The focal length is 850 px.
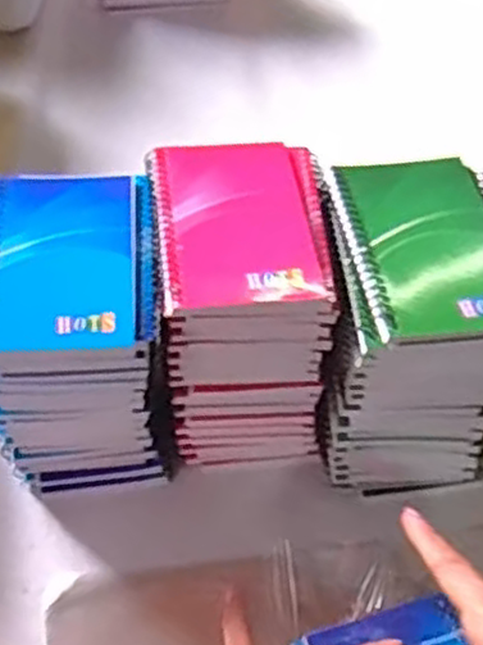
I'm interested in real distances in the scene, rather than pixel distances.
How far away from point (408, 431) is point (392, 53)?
496 millimetres

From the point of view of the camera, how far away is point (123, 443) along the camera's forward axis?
50.9cm

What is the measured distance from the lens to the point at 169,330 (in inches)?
17.95

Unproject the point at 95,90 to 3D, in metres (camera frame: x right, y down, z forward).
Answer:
(-0.139, -0.220, 0.799)

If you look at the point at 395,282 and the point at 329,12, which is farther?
the point at 329,12

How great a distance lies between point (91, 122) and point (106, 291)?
386mm

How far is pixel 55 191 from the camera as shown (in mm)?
490

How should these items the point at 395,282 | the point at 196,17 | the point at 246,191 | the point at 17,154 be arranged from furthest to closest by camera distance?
the point at 196,17
the point at 17,154
the point at 246,191
the point at 395,282

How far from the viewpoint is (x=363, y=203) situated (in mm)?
473

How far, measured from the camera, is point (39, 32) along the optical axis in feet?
2.726

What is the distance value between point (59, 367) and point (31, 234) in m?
0.082

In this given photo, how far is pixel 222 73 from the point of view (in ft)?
2.733

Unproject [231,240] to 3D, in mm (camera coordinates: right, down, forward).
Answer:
(-6, -44, 458)

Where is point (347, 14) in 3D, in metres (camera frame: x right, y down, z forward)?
(0.111, -0.323, 0.897)

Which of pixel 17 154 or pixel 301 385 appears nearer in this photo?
pixel 301 385

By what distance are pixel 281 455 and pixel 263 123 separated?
374mm

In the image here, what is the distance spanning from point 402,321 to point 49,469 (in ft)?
0.781

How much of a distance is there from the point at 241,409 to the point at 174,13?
1.709 ft

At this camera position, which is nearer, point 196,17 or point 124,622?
point 124,622

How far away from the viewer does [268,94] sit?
82.3 cm

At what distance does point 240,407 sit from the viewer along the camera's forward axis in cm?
51.5

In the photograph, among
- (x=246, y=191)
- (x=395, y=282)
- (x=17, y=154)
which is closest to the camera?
(x=395, y=282)

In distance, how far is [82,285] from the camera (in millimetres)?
442
